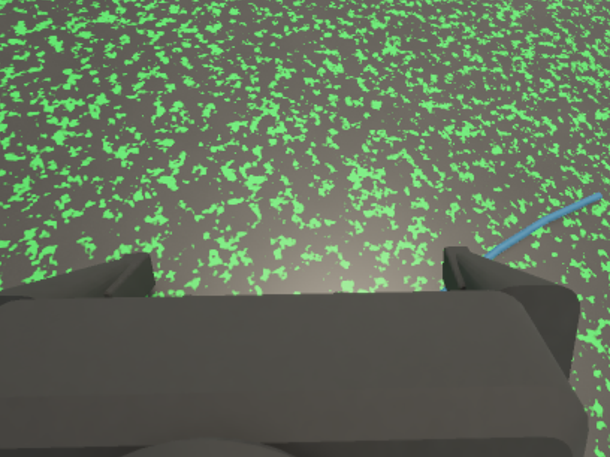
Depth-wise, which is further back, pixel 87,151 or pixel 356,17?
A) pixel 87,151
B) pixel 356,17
B
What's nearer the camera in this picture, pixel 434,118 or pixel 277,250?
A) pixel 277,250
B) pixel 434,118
A
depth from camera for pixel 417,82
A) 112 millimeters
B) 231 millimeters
B
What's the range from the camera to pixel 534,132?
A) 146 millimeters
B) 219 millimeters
B
